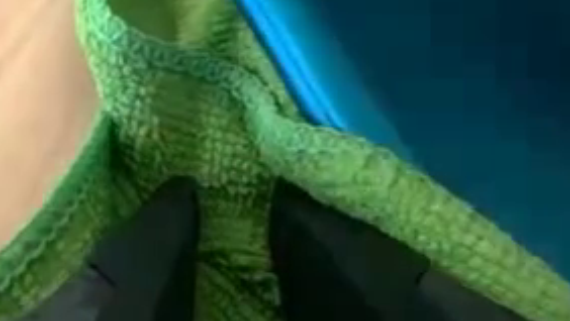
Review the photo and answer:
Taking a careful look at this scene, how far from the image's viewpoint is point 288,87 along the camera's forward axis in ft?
0.352

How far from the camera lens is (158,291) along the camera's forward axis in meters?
0.068

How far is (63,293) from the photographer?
66 millimetres

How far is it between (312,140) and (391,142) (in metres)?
0.014

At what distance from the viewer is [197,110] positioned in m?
0.111

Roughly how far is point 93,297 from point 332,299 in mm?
28

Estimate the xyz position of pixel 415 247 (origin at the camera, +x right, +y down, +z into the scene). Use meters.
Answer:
(0.016, 0.011, 0.087)

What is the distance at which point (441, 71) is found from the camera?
11.3 cm

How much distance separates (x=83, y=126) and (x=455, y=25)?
71 mm

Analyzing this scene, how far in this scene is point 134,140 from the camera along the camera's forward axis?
10.8cm

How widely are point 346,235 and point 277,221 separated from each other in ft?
0.057

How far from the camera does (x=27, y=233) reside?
0.099 m

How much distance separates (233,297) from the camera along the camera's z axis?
106 millimetres

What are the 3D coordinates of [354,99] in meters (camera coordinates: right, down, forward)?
(0.010, -0.010, 0.105)

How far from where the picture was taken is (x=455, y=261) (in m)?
0.085

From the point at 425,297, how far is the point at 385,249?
0.012 meters

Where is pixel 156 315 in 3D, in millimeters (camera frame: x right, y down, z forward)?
(-13, 15, 64)
